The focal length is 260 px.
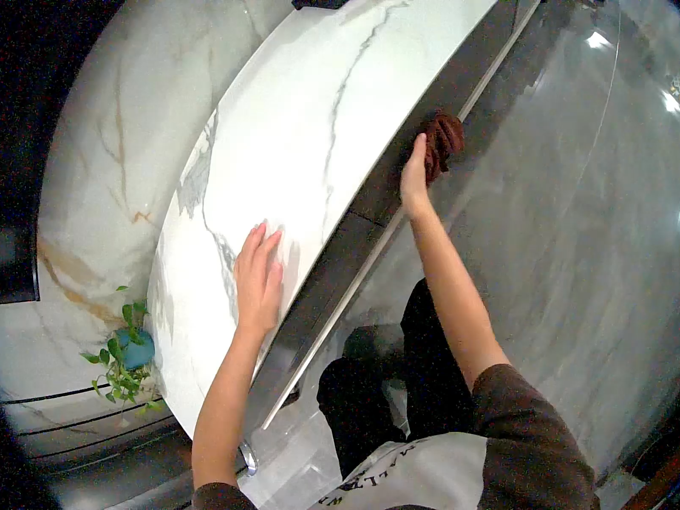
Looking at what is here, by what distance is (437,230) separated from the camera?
34.3 centimetres

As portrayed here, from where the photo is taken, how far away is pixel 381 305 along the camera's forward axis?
0.706 m

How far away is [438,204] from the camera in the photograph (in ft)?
2.113

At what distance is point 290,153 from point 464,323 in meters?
0.325

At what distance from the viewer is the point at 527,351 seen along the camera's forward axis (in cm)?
50.4

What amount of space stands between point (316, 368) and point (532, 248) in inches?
28.74

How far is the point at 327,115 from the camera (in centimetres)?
31.8

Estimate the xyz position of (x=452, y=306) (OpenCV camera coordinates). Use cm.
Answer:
(14.7, 6.8, 31.7)

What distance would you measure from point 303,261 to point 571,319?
0.649m

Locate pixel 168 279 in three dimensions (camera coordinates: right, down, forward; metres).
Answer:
(-0.379, 0.049, 0.479)

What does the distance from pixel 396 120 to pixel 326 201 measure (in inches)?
5.10

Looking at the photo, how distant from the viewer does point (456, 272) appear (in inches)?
12.77

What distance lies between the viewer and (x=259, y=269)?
1.028ft

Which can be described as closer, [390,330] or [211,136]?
[211,136]

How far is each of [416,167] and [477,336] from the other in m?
0.240

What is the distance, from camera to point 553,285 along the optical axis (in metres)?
0.488

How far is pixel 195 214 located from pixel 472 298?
1.574ft

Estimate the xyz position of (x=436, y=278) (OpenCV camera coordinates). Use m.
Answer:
(0.132, 0.032, 0.341)

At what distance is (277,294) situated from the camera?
309mm
